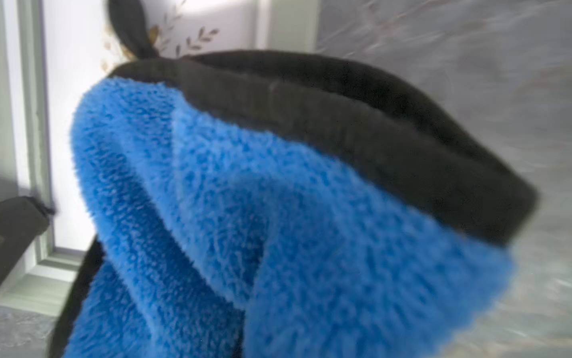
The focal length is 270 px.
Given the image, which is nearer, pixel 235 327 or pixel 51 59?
pixel 235 327

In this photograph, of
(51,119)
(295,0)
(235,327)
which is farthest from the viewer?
(51,119)

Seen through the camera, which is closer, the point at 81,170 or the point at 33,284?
the point at 81,170

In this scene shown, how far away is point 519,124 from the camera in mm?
113

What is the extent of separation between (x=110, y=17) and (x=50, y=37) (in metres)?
0.035

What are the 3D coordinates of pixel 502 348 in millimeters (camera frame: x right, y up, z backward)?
(104, -75, -140)

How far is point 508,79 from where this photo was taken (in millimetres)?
109

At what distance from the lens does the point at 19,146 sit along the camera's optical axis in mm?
121

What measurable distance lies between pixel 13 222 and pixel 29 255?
0.095 feet

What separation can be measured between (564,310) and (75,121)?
0.212 m

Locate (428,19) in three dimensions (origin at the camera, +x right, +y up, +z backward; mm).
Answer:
(57, 60, -105)

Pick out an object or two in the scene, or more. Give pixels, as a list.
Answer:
- blue cloth (269, 231)

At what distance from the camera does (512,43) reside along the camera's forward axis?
105 mm

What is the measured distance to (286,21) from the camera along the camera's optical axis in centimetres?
10.1

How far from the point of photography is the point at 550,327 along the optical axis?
0.444 feet

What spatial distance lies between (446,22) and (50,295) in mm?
216

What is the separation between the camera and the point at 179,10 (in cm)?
10.6

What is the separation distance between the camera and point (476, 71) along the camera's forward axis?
4.30 inches
